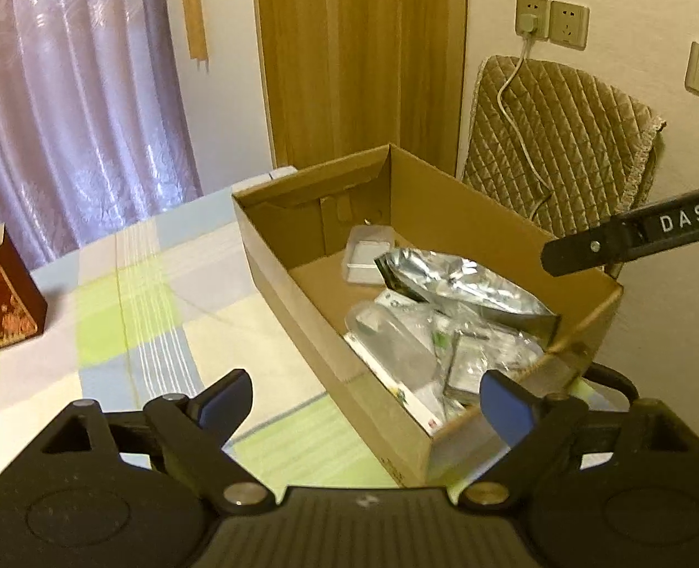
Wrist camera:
Input: which one closer to camera, pixel (x=652, y=115) or pixel (x=225, y=467)?
[A] pixel (x=225, y=467)
[B] pixel (x=652, y=115)
Output: A
Input: Who's closer to the camera, pixel (x=328, y=147) or pixel (x=24, y=230)?
[A] pixel (x=328, y=147)
[B] pixel (x=24, y=230)
Output: A
Input: Could you figure out which of pixel (x=267, y=402) and pixel (x=358, y=182) is farther away?
[A] pixel (x=267, y=402)
[B] pixel (x=358, y=182)
Output: B
